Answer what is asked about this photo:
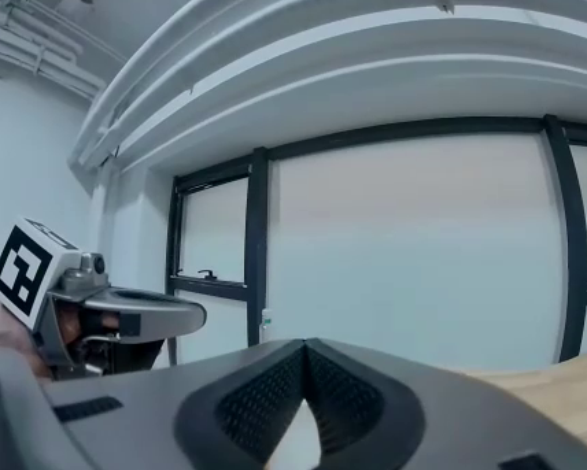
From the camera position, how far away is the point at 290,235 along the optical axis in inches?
47.68

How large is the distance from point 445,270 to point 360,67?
1.019 meters

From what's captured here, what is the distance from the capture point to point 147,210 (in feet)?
4.806

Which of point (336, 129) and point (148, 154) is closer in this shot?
point (336, 129)

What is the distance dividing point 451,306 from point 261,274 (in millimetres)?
1026

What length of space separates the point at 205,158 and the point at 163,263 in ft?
3.034

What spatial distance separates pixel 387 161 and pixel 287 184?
598mm

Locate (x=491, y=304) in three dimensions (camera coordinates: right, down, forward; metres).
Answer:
(0.915, 0.324, 0.694)

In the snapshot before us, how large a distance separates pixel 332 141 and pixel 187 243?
4.394ft

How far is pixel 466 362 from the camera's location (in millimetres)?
706

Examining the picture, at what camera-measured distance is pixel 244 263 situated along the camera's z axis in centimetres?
122.9

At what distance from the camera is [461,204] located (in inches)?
31.95

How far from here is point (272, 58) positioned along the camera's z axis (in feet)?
2.680

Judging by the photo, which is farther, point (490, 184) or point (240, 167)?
point (240, 167)

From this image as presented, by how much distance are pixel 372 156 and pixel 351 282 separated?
68.6cm

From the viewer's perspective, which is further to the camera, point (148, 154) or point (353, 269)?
point (148, 154)

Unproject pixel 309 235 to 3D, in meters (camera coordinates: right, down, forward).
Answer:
(0.088, 0.000, 1.157)

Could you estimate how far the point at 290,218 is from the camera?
1225 millimetres

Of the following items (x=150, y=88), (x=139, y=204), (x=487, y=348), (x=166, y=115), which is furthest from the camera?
(x=139, y=204)

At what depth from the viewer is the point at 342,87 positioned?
0.798 m

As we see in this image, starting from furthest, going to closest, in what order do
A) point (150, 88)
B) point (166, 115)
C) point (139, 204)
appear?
point (139, 204) > point (166, 115) > point (150, 88)

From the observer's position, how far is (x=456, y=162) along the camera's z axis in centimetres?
83.4

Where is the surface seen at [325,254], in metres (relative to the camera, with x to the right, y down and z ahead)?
(0.174, 0.104, 1.101)
